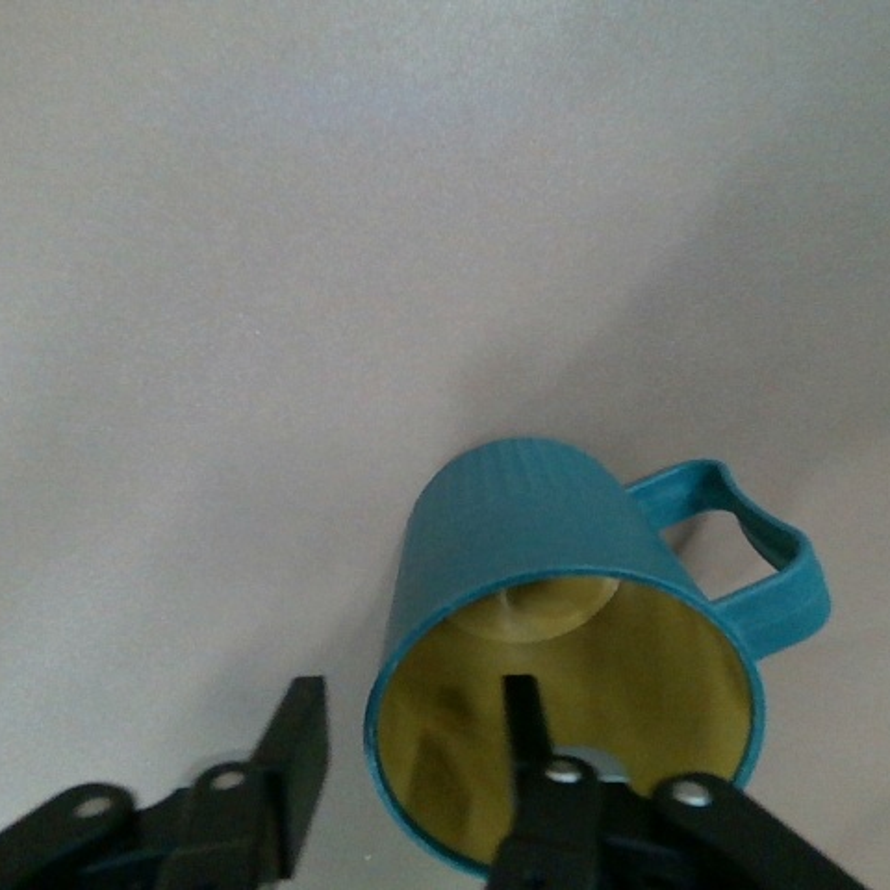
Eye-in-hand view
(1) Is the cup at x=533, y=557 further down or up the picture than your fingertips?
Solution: The cup at x=533, y=557 is further up in the picture.
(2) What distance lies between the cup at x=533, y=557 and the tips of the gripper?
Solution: The distance from the fingertips to the cup at x=533, y=557 is 5.0 cm.
